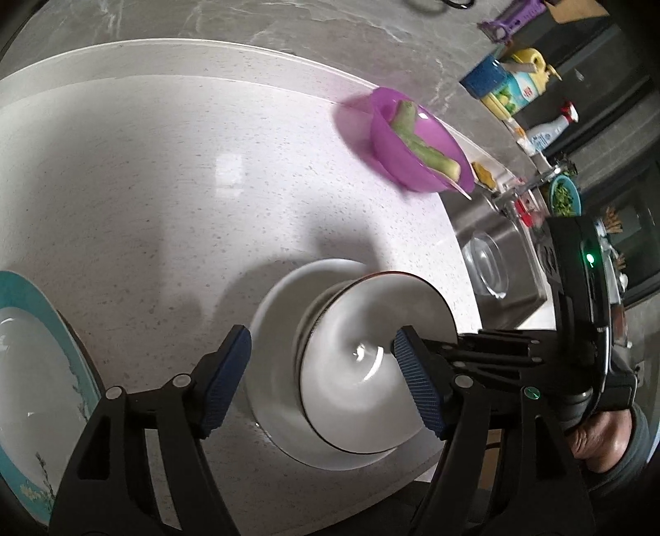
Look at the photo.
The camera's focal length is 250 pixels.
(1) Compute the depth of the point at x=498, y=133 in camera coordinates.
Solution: 50.5 cm.
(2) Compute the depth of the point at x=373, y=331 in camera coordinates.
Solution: 16.2 cm.
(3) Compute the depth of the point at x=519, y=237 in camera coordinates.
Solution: 79.9 cm.
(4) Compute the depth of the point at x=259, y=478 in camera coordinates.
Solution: 13.9 cm.
